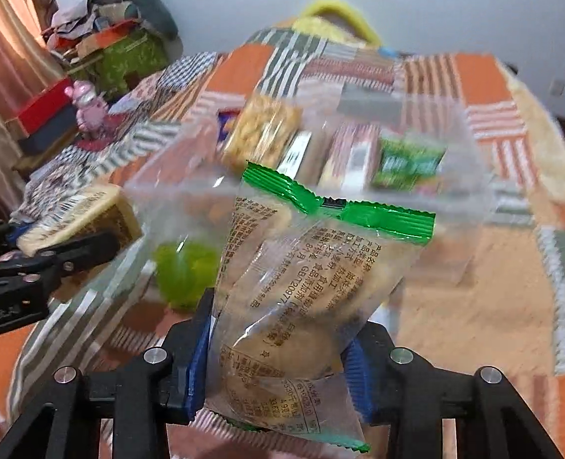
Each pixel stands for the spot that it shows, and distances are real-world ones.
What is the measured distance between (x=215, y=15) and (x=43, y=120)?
104.6 centimetres

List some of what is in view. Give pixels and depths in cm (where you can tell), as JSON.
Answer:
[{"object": "green jelly cup", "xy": [184, 272], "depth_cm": 19.4}, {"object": "cluttered side shelf", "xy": [105, 62], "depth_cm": 119.5}, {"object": "clear plastic bin", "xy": [459, 212]}, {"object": "clear biscuit bag", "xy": [309, 282]}]

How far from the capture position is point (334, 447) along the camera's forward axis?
0.125m

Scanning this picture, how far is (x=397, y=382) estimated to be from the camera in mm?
69

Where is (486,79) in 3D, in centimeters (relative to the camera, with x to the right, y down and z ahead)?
(40.0, -29.0, 44.9)

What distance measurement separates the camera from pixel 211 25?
54.15 inches

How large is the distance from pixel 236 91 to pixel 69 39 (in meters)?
1.466

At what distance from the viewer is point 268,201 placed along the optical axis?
0.098m

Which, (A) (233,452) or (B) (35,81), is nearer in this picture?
(A) (233,452)

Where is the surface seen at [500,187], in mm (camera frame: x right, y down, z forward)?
(198, -37, 227)

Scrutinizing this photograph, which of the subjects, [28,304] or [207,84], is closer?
[28,304]

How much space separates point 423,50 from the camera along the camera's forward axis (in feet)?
3.956

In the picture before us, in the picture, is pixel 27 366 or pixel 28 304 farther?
pixel 27 366

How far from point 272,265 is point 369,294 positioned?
0.031 meters

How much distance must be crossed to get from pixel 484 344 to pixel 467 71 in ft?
1.868

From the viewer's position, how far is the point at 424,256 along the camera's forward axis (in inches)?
7.01

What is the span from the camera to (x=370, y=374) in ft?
0.241

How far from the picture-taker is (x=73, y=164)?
72.3cm
